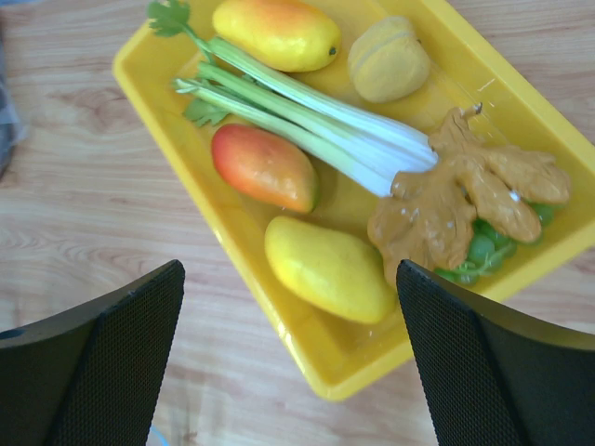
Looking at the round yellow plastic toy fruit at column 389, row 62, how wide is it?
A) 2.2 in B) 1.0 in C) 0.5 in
A
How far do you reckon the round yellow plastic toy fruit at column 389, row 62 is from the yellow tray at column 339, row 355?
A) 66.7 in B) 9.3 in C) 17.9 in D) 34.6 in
B
